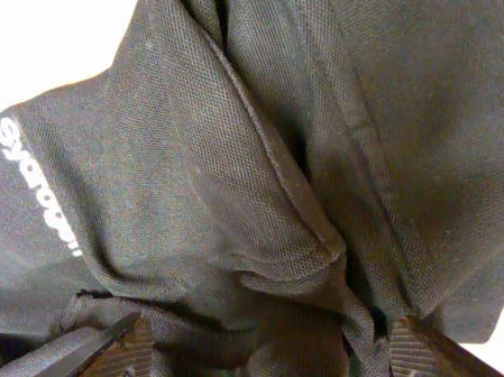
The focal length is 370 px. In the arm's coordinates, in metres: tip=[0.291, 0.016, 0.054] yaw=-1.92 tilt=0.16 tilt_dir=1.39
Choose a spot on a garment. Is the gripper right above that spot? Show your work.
Garment: pixel (280, 189)
Spot straight below the gripper: (282, 275)
Gap right in the image ≈ -0.003 m
Gap up in the image ≈ 0.028 m
Image right, in the arm's axes = (cos(yaw), sin(yaw)) = (cos(-1.92), sin(-1.92)) = (-0.342, -0.940)
Image up, in the arm's axes = (-sin(yaw), cos(yaw)) = (0.940, -0.342)
Move = gap right × image right + gap up × image up = -0.003 × (-0.342, -0.940) + 0.028 × (0.940, -0.342) = (0.027, -0.007) m
New position = tip + move = (0.291, 0.016) + (0.027, -0.007) = (0.318, 0.009) m
Length of the move = √(0.027² + (-0.007)²) = 0.028 m
Lined up (within 0.02 m)? 0.028 ≥ 0.02, so no
